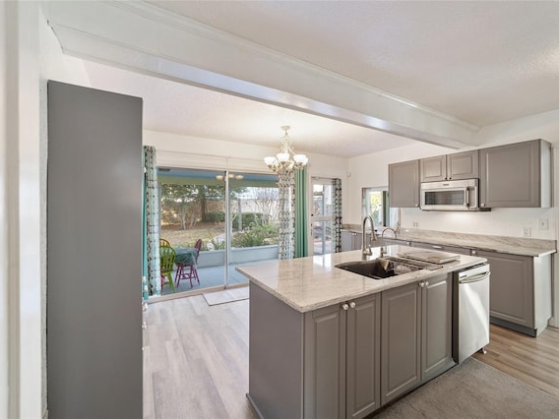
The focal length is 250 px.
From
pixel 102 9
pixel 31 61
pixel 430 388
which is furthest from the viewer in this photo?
pixel 430 388

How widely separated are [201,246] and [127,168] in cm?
366

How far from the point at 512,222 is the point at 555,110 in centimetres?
143

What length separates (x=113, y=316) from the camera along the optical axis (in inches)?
49.8

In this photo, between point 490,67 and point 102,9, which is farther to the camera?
point 490,67

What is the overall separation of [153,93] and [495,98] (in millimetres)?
3647

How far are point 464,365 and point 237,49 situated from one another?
10.8 ft

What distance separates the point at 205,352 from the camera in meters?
2.62

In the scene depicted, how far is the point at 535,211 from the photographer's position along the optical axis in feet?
10.5

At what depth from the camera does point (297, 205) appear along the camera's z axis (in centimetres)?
518

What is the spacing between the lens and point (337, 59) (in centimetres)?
198

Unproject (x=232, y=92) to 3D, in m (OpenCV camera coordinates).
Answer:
(-0.36, -0.90, 1.95)

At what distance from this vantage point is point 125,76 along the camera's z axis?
7.49 feet

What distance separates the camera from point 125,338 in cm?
130

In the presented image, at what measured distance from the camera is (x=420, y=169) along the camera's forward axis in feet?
13.4

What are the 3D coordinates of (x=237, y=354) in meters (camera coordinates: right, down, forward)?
(-0.43, 1.48, 2.58)

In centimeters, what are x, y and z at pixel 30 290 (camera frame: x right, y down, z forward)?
(-63, 21, 65)

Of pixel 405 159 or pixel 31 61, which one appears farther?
pixel 405 159

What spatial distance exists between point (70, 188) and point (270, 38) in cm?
152

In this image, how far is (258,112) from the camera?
3.07m

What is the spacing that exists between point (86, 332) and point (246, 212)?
3.87 metres

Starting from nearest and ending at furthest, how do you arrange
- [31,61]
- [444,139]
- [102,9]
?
1. [31,61]
2. [102,9]
3. [444,139]

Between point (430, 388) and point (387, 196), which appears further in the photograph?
point (387, 196)
